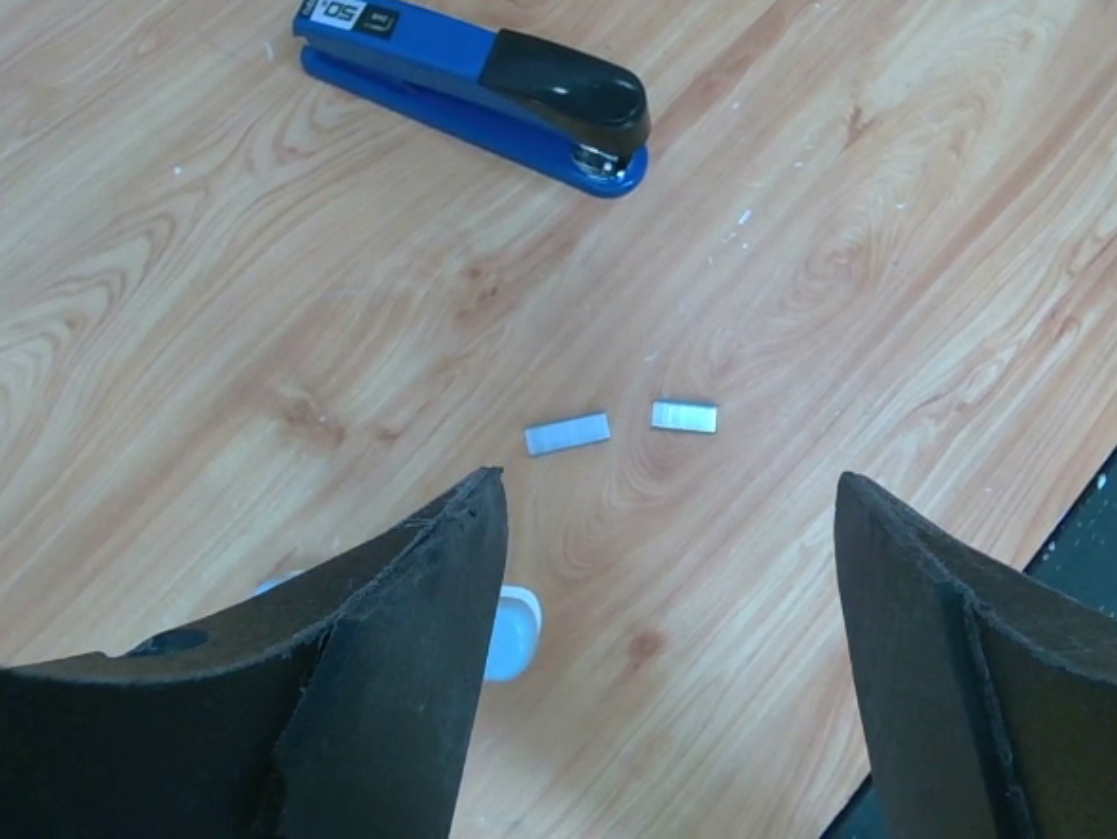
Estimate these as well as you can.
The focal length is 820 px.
the wooden desk near (994,213) ↔ the blue stapler near (474,84) distance ... 25.5 cm
the blue stapler near (474,84) longest dimension ... 14.7 cm
nearer to lens (the wooden desk near (994,213) / the blue stapler near (474,84)) ... the blue stapler
the pale grey-white stick near (568,434) depth estimate ... 35.3 cm
